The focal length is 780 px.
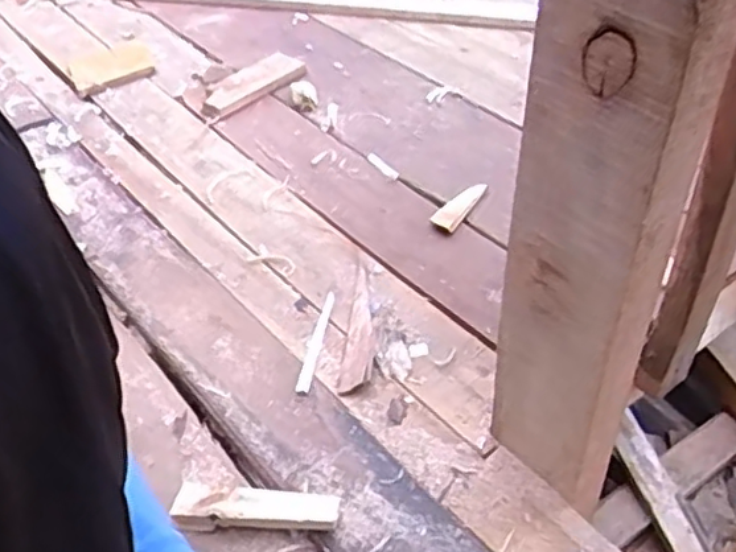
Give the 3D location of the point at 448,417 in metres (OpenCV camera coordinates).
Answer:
(0.068, 0.120, 0.658)

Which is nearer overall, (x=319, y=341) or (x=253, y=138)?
(x=319, y=341)

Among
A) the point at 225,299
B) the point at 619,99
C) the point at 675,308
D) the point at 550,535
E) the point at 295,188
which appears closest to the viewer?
the point at 619,99

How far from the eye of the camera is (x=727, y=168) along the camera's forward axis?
577 mm

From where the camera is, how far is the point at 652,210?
1.317 feet

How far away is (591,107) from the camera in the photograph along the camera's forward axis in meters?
0.40

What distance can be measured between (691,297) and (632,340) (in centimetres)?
21.0

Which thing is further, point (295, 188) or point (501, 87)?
point (501, 87)

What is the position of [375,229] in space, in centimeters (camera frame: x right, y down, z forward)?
(0.9, -5.2, 86.0)

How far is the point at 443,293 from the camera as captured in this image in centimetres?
78.1

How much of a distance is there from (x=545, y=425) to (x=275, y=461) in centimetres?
21.5

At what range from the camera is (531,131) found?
44.2 centimetres

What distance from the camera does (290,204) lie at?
2.998 ft

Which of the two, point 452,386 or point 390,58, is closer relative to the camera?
point 452,386

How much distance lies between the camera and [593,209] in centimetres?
43.1

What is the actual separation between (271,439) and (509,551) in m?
0.21

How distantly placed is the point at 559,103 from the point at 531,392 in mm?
230

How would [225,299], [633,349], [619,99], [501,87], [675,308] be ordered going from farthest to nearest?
[501,87] > [225,299] > [675,308] > [633,349] > [619,99]

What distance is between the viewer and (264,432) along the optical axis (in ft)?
2.12

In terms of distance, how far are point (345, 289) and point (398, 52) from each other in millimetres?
567

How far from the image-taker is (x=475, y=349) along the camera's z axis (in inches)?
28.37

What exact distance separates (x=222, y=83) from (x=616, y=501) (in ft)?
2.55

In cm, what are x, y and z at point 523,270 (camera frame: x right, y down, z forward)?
(10.1, -0.4, 50.6)
